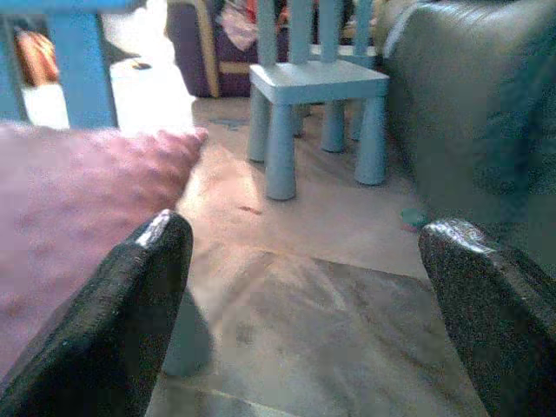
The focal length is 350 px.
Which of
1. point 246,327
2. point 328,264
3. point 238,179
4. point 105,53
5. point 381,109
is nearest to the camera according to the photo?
point 105,53

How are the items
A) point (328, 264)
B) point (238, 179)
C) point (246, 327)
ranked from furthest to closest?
point (238, 179) → point (328, 264) → point (246, 327)

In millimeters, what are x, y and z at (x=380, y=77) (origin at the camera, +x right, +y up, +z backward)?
(259, 321, -874)

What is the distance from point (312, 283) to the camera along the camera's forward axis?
69.9 cm

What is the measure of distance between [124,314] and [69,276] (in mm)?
146

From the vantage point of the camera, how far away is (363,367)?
0.557 meters

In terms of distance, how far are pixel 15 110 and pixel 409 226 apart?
741mm

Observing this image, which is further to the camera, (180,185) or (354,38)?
(354,38)

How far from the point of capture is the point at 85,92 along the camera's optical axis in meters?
0.347

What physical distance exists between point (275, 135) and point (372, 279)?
41.4 cm

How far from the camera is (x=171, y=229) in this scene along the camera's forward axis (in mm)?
88

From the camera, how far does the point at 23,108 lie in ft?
1.227

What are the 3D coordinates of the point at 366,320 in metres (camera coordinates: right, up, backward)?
(0.159, -0.204, -0.627)

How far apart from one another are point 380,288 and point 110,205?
0.580m

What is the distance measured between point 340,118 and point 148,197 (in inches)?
38.79

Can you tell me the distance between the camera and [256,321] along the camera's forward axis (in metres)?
0.633

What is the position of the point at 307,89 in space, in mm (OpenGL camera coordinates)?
(71, 278, -839)

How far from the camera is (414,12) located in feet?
2.913

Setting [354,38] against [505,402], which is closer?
[505,402]

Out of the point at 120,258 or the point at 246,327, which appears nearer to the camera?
the point at 120,258

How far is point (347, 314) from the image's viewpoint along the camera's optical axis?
63.7 cm

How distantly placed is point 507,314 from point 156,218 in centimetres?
8.0

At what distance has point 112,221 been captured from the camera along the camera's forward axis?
20.5 cm
